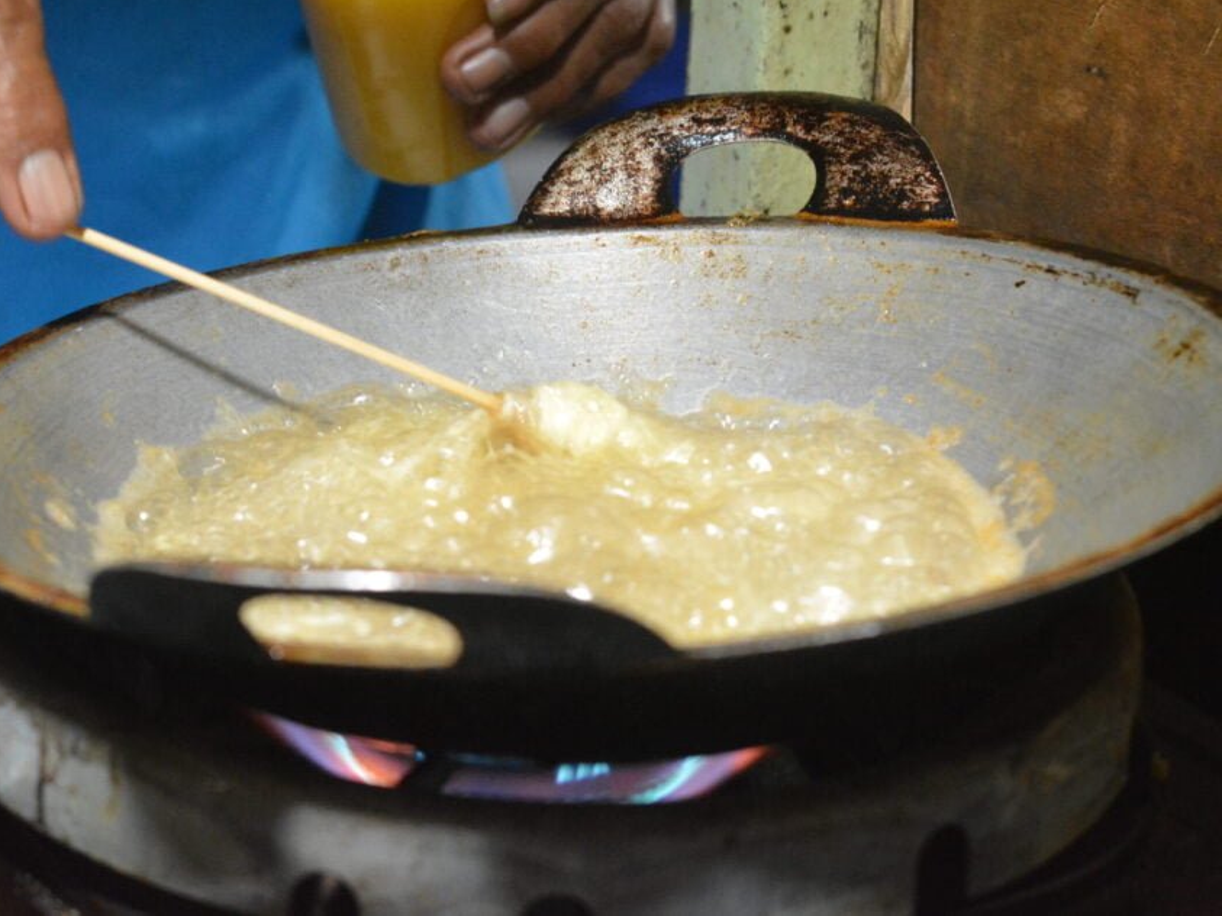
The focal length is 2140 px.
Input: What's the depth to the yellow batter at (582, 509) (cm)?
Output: Roughly 60.7 cm.
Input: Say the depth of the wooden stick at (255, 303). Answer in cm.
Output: Roughly 63.1 cm.
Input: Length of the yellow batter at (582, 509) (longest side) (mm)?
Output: Roughly 259 mm.
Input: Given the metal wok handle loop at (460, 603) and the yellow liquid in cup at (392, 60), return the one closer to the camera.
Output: The metal wok handle loop.
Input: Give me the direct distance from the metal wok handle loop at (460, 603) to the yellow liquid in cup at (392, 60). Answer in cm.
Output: Roughly 37.3 cm.
